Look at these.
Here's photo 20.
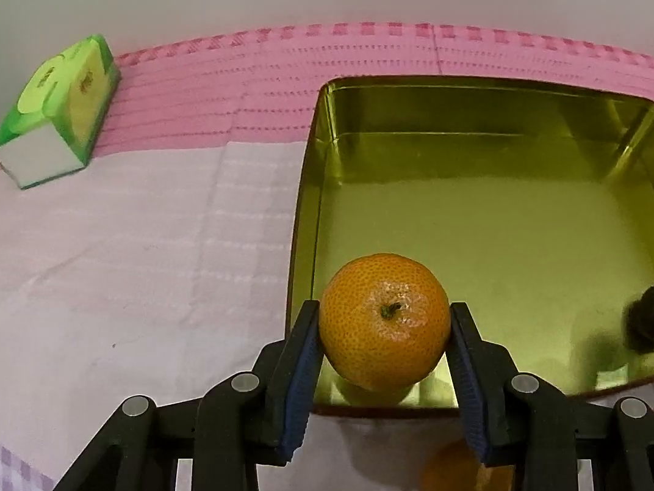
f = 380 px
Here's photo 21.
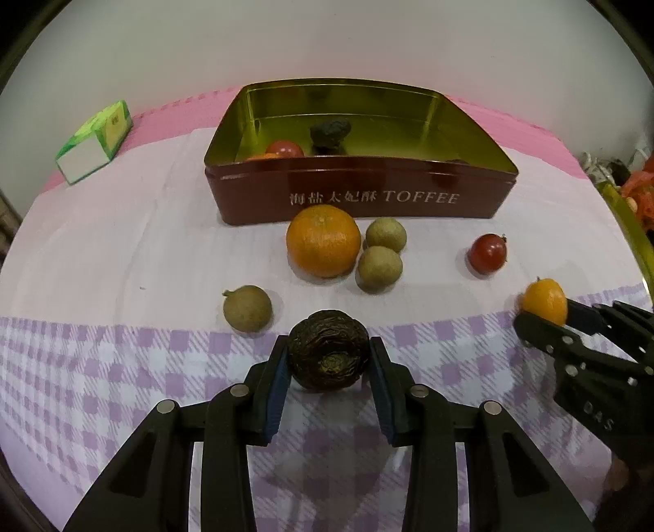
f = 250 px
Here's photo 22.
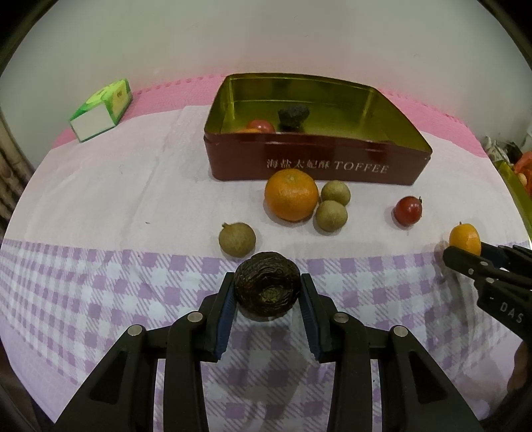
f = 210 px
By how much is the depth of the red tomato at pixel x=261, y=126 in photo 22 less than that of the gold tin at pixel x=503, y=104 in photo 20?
3.2 cm
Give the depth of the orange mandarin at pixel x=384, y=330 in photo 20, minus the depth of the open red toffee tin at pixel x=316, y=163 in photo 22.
-7.5 cm
